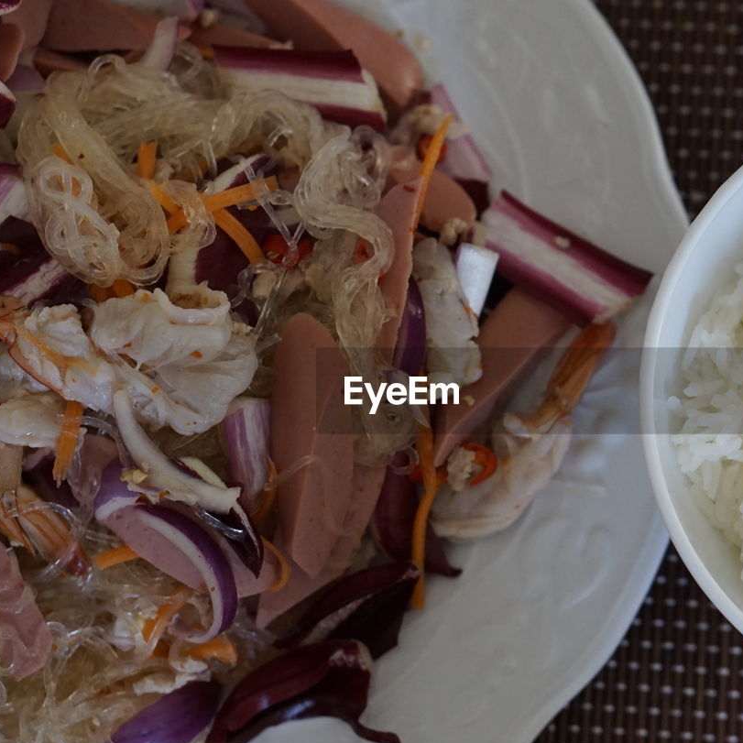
width across the purple onion piece located at (298, 695): 1.3 cm.
estimated width of the shredded carrot located at (423, 510): 0.3 cm.
width across the shrimp located at (522, 449): 1.6 cm.
